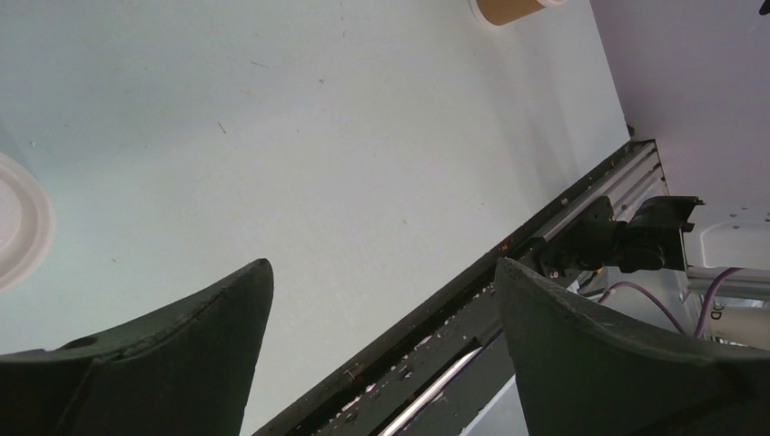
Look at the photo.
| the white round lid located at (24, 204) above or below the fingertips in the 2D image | Above. |
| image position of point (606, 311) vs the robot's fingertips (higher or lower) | Lower. |
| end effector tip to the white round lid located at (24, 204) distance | 9in. |
